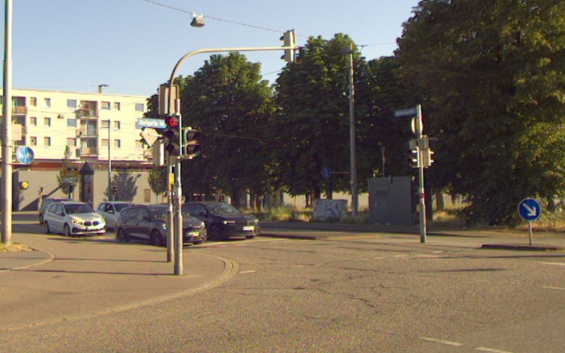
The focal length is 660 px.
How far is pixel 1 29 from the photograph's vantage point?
19720mm

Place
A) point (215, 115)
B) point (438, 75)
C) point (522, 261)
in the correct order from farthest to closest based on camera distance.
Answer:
point (215, 115), point (438, 75), point (522, 261)

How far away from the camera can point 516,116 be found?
34.9 meters

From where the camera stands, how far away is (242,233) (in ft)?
83.4

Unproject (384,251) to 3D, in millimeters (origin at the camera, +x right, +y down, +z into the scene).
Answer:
(2394, 1768, 17092)

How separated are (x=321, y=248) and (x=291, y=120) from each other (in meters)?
33.5

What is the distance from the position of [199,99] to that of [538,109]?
2708 cm

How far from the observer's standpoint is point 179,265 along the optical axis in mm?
14046

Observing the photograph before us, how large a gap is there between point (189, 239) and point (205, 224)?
1.02 m

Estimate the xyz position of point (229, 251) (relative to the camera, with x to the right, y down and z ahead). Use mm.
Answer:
(-1448, 1927, 17831)

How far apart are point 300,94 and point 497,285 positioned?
134 ft

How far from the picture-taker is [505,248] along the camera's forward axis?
1753 cm

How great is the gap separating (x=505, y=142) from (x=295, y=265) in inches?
882

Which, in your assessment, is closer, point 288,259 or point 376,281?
point 376,281

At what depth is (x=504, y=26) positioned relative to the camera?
105ft

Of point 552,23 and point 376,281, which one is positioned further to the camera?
point 552,23

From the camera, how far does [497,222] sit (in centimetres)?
3481

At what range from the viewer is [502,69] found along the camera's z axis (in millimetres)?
35906

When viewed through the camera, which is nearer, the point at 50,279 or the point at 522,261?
the point at 50,279

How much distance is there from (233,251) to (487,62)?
22.3m

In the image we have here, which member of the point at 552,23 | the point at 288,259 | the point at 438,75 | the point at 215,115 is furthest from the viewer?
the point at 215,115

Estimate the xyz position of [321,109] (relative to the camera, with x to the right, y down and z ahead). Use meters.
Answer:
(2.65, -4.66, 49.39)

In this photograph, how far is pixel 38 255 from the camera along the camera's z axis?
15126 millimetres
